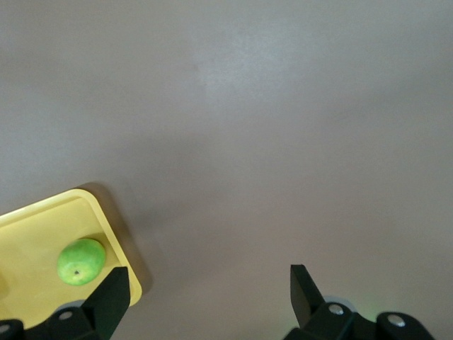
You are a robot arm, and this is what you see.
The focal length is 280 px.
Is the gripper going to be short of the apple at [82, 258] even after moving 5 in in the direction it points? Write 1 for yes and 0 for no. 1
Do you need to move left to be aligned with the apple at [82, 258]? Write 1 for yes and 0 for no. 1
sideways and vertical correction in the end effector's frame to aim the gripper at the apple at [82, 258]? 9.6 in left / 5.1 in down
